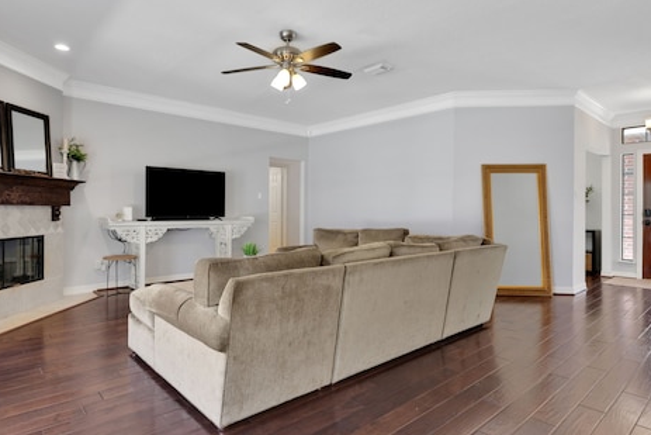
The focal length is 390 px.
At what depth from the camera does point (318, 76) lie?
475 centimetres

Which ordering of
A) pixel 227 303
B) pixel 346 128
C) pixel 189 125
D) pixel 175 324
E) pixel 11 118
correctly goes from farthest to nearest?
pixel 346 128, pixel 189 125, pixel 11 118, pixel 175 324, pixel 227 303

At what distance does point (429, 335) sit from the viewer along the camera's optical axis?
3.24 metres

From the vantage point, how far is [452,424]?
7.01 feet

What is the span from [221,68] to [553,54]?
11.4 ft

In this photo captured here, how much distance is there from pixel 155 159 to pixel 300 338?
4243 millimetres

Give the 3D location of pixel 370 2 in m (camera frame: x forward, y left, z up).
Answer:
(3.02, -0.33, 1.63)

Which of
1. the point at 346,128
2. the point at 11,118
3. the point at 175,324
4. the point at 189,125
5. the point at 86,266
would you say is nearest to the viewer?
the point at 175,324

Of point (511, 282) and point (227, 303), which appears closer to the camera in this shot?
point (227, 303)

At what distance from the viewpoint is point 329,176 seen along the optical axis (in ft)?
23.8

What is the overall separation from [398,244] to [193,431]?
76.6 inches

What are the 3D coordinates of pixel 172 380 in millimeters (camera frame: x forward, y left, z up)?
(2347, 939, -993)

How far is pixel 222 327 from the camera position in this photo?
1.89 meters

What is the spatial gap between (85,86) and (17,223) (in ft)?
6.36

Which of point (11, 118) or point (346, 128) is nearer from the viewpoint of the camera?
point (11, 118)

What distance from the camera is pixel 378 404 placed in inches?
91.9

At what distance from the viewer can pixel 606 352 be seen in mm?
3289

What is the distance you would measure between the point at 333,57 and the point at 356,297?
2681 millimetres

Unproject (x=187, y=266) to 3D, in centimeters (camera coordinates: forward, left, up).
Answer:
(585, 210, -74)

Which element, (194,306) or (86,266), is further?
(86,266)

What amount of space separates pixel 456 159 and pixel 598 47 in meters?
2.00

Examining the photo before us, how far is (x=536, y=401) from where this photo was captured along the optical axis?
2431 millimetres

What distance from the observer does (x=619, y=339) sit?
3.61m
